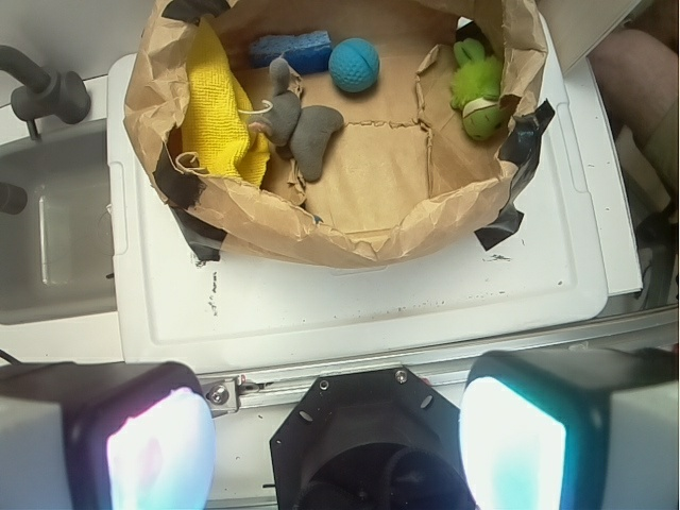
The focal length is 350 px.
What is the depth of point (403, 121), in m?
0.30
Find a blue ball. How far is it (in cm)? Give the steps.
Position in the image: (353, 64)
Edge pixels: (353, 38), (353, 92)
Apparent size = 92 - 38 = 54 px
Physical size ≈ 4.1 cm
Depth = focal length × physical size / apparent size = 350 × 4.1 / 54 = 26.6 cm
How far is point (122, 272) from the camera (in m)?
0.29
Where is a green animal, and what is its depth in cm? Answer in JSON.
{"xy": [478, 87], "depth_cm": 26.6}
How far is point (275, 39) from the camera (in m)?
0.28
